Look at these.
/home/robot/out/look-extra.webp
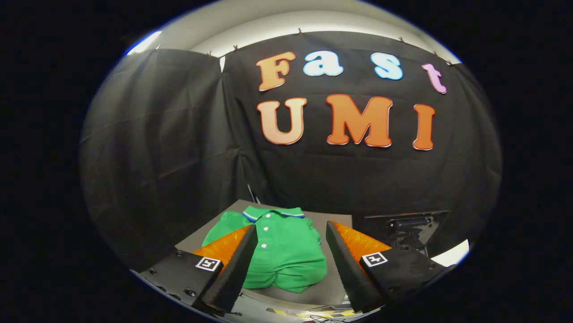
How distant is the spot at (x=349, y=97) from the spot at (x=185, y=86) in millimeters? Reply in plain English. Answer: Roughly 1115 mm.
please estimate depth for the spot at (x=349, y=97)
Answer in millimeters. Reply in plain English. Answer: It's 708 mm away.
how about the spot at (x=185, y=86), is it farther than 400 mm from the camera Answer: yes
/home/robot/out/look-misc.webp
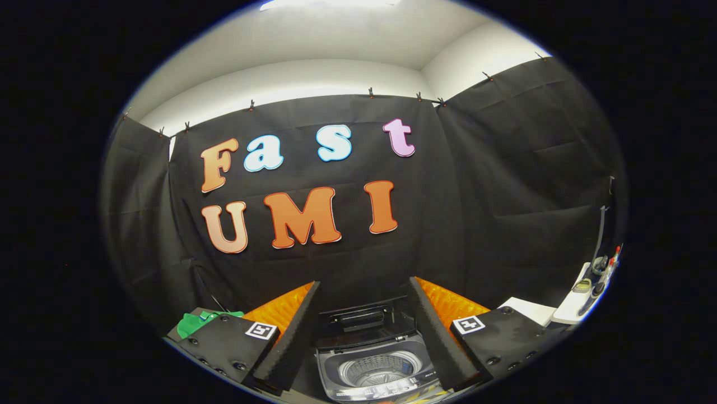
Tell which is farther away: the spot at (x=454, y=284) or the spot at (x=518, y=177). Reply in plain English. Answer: That would be the spot at (x=454, y=284).
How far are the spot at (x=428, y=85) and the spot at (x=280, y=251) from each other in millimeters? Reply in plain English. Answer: That's roughly 2173 mm.
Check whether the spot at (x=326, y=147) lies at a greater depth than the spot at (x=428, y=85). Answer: no
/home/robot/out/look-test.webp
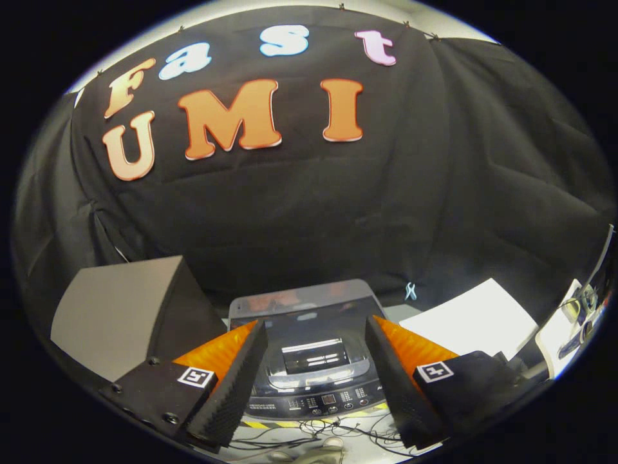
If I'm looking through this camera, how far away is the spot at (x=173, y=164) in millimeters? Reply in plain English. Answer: Its depth is about 709 mm.
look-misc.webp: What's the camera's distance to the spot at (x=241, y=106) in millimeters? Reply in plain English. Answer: 1008 mm or so.
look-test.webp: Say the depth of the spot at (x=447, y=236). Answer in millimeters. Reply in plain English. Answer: I'd say 941 mm.
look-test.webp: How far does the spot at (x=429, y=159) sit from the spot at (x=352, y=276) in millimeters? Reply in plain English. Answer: About 830 mm.
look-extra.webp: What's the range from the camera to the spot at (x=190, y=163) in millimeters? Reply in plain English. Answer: Its depth is about 795 mm.
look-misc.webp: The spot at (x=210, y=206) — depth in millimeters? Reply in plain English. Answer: Close to 852 mm.
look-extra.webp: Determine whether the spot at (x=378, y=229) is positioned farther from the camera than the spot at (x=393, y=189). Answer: no
